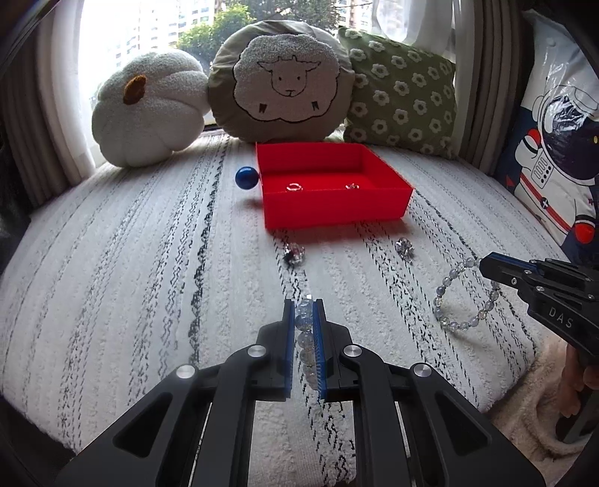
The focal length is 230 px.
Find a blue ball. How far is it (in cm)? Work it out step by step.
Pixel: (247, 177)
Opposite edges: (234, 178), (259, 178)
Size in pixels = 259 - 234 = 25 px
Real size ≈ 3.5 cm
Distance from the camera = focal length × real size / size in pixels = 230 × 3.5 / 25 = 32.2 cm
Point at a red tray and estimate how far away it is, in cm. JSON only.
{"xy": [337, 215], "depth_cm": 28.5}
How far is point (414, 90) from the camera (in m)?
0.466
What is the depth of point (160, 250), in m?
0.252
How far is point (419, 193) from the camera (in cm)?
38.3
